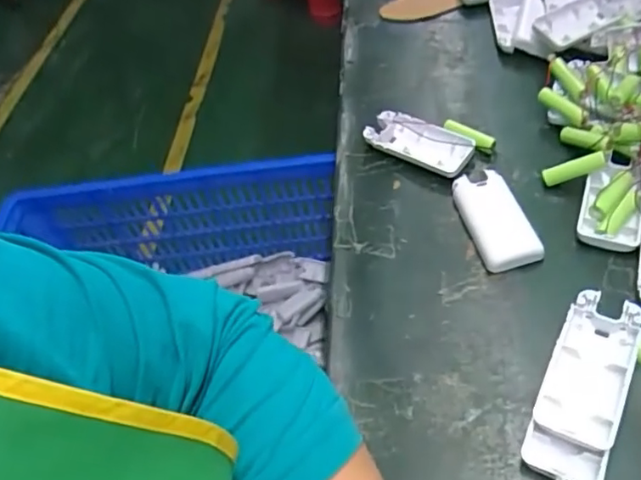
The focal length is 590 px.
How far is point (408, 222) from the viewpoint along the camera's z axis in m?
0.456

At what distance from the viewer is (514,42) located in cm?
52.3

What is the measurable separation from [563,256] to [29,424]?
1.106 feet

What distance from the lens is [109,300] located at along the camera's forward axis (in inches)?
11.51

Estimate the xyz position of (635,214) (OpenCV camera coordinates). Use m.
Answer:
(0.231, -0.018, 0.400)

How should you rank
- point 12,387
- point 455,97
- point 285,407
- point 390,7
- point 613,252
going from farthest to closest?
point 390,7 > point 455,97 > point 613,252 > point 285,407 > point 12,387

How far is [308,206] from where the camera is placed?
1077mm

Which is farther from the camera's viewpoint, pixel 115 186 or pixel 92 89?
pixel 92 89

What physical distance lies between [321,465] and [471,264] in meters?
0.188

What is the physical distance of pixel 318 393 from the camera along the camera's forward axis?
32.1 cm

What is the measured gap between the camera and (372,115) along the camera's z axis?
52.5 cm

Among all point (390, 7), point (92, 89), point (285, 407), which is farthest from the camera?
point (92, 89)

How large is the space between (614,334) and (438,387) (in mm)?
115

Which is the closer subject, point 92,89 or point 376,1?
point 376,1

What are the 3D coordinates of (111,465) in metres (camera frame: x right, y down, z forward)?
(-0.069, 0.076, 0.214)

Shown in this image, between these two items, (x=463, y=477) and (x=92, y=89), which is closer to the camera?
(x=463, y=477)

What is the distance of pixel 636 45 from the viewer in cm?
47.3

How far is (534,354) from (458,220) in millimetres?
123

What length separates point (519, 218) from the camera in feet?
1.385

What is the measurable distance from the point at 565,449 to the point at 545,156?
0.239 m

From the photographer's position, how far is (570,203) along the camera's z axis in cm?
41.9

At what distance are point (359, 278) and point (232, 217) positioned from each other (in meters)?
0.709

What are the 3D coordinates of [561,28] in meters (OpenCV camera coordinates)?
(0.221, -0.195, 0.504)
